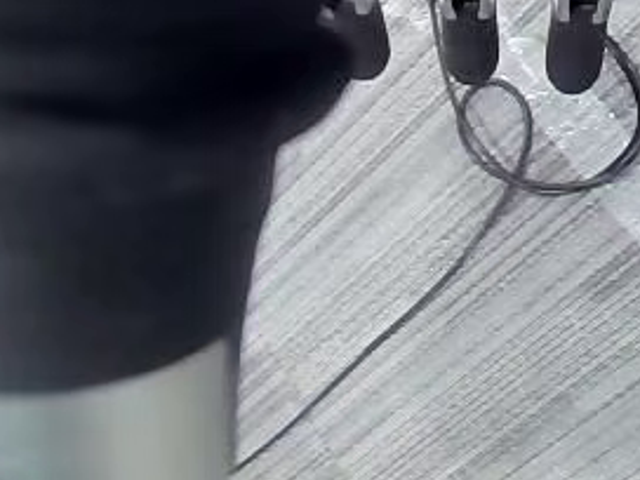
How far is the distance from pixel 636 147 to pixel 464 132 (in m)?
0.161

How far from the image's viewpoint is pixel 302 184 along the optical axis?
2.499 ft

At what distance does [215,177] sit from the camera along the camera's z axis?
0.058m

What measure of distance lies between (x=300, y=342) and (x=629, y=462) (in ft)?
1.166

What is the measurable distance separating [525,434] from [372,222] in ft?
0.825

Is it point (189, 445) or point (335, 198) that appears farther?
point (335, 198)

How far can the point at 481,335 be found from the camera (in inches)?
25.84

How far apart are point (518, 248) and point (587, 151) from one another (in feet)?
0.354

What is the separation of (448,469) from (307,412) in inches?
6.65

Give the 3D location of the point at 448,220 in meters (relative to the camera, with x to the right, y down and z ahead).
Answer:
(0.122, -0.019, 0.670)

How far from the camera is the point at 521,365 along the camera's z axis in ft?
2.081

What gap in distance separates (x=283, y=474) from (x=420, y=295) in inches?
10.17

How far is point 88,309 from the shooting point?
0.061 meters

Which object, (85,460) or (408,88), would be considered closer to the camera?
(85,460)

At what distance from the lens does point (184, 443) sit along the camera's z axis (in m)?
0.070

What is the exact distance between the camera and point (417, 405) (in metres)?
0.697

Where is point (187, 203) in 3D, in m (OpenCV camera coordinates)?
(-0.010, -0.003, 0.059)

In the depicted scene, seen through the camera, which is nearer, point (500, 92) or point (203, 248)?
point (203, 248)

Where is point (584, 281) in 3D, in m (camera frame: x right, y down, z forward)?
(0.233, 0.037, 0.600)

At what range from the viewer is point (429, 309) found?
687mm

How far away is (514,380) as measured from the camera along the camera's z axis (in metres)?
0.639
